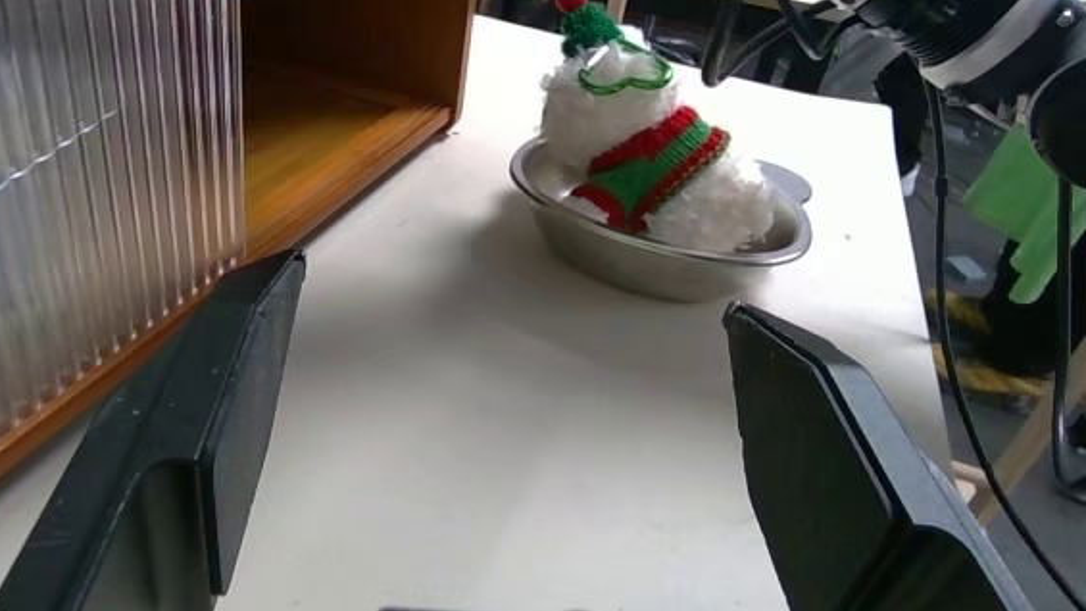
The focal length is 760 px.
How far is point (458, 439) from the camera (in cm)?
26.5
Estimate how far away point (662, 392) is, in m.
0.299
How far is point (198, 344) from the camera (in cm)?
7.8
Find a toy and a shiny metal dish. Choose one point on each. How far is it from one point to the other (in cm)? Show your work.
Toy: at (666, 173), depth: about 35.0 cm
Shiny metal dish: at (644, 266), depth: about 34.1 cm
Difference across the image: about 4.4 cm
Depth difference = 35.0 - 34.1 = 0.9 cm
Straight-line distance = sqrt(difference across the image^2 + depth difference^2) = sqrt(4.4^2 + 0.9^2) = 4.5 cm
